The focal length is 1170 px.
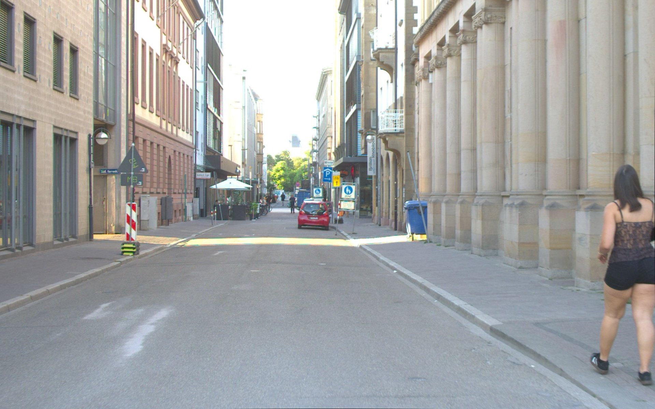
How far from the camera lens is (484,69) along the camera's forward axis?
3164 cm

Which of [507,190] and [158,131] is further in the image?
[158,131]

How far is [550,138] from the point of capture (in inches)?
922

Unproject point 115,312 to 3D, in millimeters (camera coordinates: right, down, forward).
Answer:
(-2741, 1455, 15268)

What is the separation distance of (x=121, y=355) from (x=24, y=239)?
59.7ft

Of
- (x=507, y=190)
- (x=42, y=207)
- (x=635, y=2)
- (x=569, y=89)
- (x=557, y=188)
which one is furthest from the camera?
(x=42, y=207)

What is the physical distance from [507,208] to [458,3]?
8634mm

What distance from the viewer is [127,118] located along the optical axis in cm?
4532

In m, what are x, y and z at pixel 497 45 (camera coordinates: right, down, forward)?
(4.14, -3.70, 28.05)

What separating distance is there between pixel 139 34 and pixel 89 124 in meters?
12.3

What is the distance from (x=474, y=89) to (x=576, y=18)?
11.2 meters

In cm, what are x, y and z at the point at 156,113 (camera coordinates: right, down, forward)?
(-763, -391, 5283)

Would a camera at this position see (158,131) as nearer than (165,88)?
Yes

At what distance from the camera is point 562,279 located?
19178mm

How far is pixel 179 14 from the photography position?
63686mm

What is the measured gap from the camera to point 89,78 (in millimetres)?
36415

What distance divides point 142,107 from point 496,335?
36.9m

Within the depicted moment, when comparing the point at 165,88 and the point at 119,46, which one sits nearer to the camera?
the point at 119,46

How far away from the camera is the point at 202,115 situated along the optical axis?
3031 inches

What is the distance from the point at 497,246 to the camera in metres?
27.9

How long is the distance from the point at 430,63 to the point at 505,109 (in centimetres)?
1974

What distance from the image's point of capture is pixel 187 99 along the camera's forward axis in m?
66.7

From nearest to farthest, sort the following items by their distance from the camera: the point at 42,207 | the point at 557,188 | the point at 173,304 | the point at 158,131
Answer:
the point at 173,304 → the point at 557,188 → the point at 42,207 → the point at 158,131
